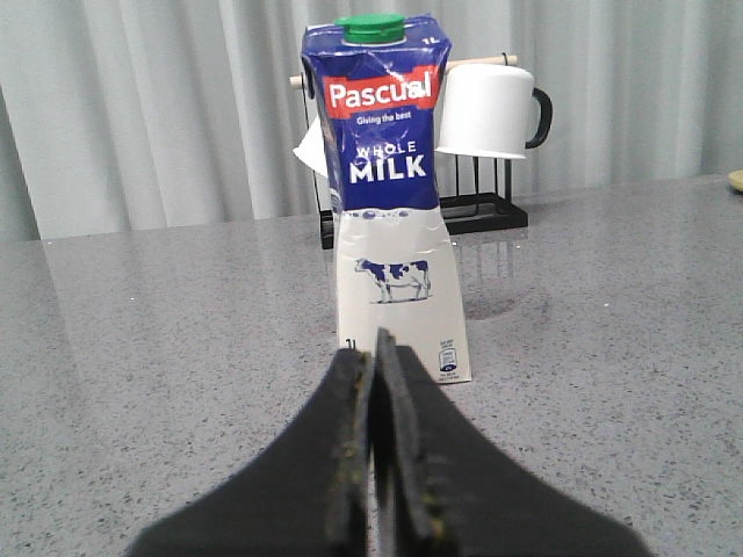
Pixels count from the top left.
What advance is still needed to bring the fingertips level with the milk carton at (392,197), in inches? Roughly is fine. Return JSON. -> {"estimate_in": 7}
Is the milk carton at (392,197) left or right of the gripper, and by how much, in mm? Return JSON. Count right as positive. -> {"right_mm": 13}
